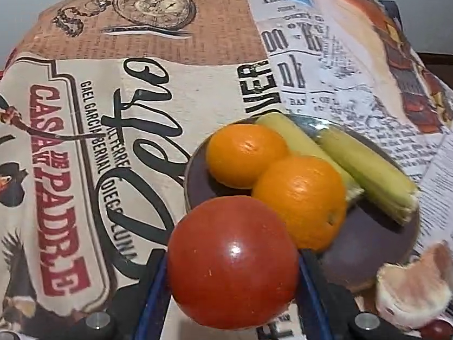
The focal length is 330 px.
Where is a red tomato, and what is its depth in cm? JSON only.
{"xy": [234, 262], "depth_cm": 9.6}
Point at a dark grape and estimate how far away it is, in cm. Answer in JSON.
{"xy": [437, 327], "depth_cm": 18.2}
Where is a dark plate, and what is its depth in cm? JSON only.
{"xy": [369, 251], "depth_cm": 23.0}
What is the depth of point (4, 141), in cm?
26.2
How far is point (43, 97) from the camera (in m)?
0.323
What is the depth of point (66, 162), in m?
0.287
